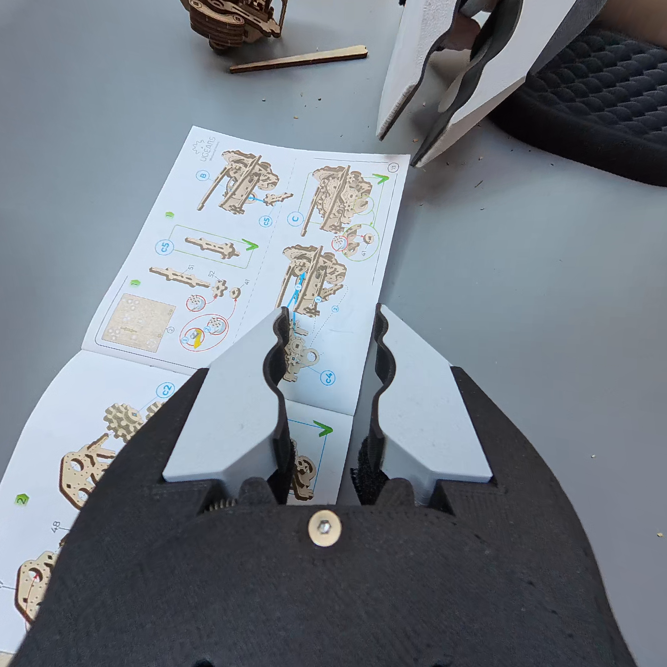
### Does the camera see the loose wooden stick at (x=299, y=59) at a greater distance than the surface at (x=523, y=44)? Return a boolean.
True

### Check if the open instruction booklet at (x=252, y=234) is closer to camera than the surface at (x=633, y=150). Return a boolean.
True

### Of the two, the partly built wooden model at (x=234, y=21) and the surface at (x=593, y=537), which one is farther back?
The partly built wooden model at (x=234, y=21).

